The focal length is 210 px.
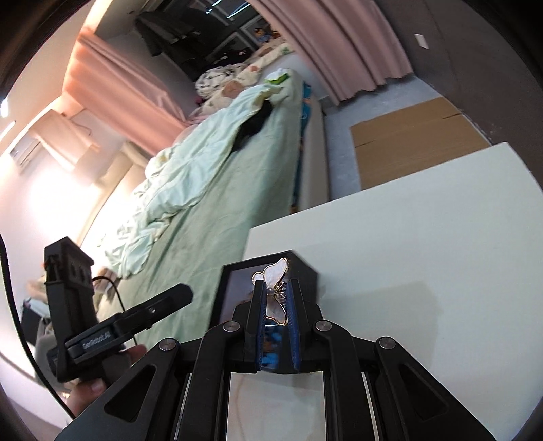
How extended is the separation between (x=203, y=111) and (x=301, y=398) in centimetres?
204.1

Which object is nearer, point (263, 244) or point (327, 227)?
point (327, 227)

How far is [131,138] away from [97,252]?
1436mm

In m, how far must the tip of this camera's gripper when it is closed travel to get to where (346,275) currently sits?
0.113

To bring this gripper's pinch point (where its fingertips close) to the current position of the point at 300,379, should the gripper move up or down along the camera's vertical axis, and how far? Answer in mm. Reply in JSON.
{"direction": "down", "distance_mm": 112}

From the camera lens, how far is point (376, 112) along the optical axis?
103.3 cm

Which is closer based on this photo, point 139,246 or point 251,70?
point 139,246

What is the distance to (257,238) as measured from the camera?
13.54 inches

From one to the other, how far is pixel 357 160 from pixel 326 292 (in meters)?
0.912

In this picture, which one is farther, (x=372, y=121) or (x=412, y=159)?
(x=372, y=121)

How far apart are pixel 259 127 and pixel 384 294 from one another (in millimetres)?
685

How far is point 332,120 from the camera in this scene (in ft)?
4.240

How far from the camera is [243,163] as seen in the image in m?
0.592

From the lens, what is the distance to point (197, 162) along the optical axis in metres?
0.747

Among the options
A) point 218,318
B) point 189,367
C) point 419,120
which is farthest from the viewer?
point 419,120

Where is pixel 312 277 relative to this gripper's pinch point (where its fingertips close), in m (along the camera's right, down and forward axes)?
(0.039, 0.011, 0.088)

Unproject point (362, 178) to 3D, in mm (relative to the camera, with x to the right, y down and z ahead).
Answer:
(396, -246, 859)

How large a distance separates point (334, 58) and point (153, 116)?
1.696m

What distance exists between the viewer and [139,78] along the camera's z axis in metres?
1.156

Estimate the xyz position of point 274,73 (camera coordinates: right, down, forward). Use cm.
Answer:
(0.0, -94.1, 96.4)

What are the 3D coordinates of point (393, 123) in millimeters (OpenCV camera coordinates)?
(648, -600, 896)

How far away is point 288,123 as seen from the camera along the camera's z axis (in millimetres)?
680

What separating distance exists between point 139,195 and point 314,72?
1479 millimetres

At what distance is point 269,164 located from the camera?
0.509 meters

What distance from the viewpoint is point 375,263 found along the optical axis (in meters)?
0.197

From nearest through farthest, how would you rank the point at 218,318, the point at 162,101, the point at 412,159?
the point at 218,318
the point at 412,159
the point at 162,101

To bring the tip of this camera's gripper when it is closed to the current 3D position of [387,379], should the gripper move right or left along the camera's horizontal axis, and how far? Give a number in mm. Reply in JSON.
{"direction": "right", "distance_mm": 35}
